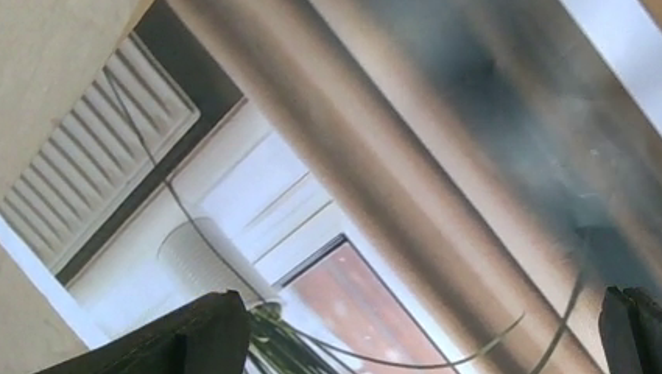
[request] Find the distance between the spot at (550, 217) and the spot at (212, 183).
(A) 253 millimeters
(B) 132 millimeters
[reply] B
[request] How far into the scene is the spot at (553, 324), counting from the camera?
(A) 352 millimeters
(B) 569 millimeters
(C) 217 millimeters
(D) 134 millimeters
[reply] C
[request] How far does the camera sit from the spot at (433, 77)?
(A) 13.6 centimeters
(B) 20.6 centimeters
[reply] B
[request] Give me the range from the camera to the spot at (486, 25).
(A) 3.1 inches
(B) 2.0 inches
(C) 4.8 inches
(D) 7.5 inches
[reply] D
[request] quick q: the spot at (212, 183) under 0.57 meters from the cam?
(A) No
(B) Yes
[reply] B
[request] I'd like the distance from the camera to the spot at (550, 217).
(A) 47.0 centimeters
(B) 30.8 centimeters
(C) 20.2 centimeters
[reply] C
